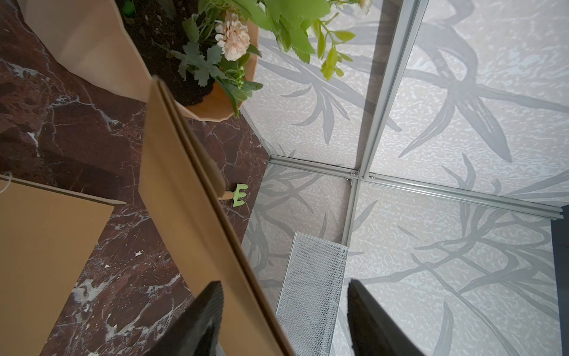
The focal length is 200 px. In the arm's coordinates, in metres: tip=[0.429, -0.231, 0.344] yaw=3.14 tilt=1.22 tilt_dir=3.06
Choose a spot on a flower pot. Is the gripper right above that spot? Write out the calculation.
Flower pot: at (80, 30)
Going straight down, the gripper lands: left of the image
Offset right in the image: about 0.073 m
Offset up in the image: about 0.105 m
Image right, in the arm's axes = (cos(yaw), sin(yaw)) = (cos(3.14), sin(3.14)) = (-1.000, 0.002)
Image up, in the arm's axes = (-sin(yaw), cos(yaw)) = (-0.002, -1.000)
Move = offset right * image right + offset up * image up = 0.073 * (-1.000, 0.002) + 0.105 * (-0.002, -1.000) = (-0.073, -0.105) m
Goal = tip + move = (0.429, -0.231) + (-0.073, -0.105) = (0.356, -0.336) m
Distance to move = sqrt((-0.073)^2 + (-0.105)^2) = 0.128 m
Lined up (within 0.02 m)? 0.128 >= 0.02, so no
